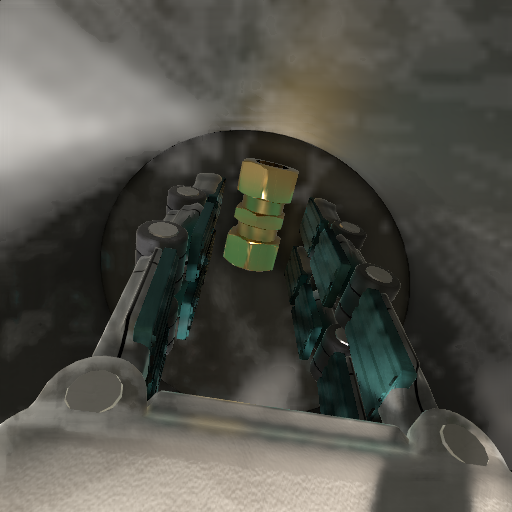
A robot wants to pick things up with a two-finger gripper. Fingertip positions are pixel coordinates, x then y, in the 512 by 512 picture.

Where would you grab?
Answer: [[212, 217], [302, 239]]

